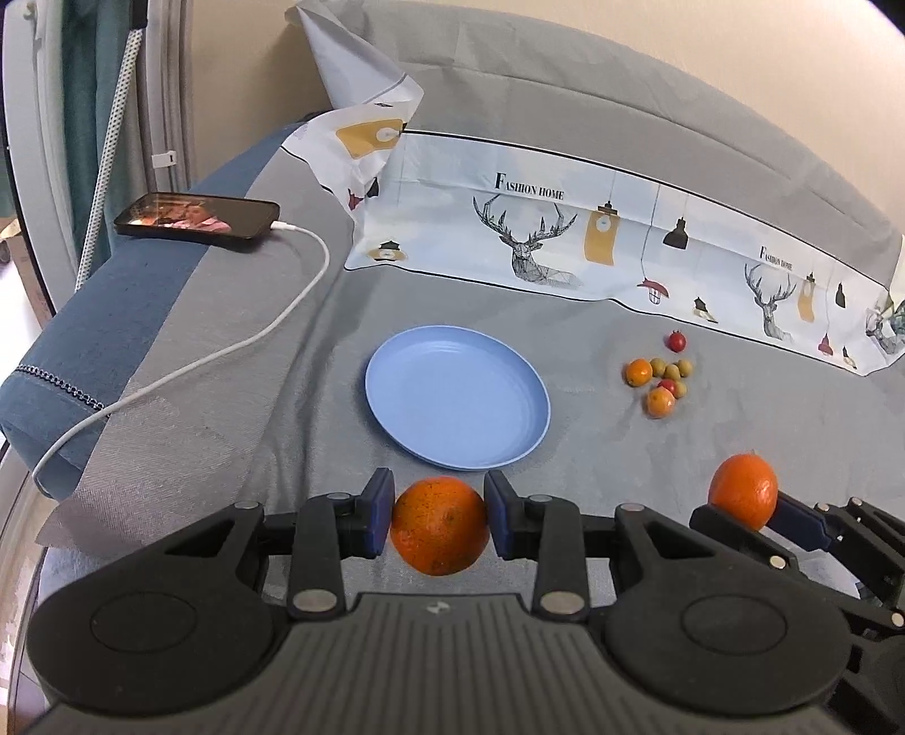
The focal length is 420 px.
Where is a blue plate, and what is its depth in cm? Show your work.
Pixel: (460, 399)
Edges: (371, 359), (542, 437)
Apparent span = sqrt((542 - 371)^2 + (437 - 359)^2) = 188 px
Physical span: about 19.7 cm
Depth = focal length * physical span / apparent span = 420 * 19.7 / 188 = 44.0 cm
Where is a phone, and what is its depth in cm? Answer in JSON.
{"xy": [231, 223], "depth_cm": 32.0}
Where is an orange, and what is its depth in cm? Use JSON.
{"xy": [438, 529], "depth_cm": 12.6}
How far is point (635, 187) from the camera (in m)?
0.664
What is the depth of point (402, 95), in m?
0.544
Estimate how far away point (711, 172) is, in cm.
62.8
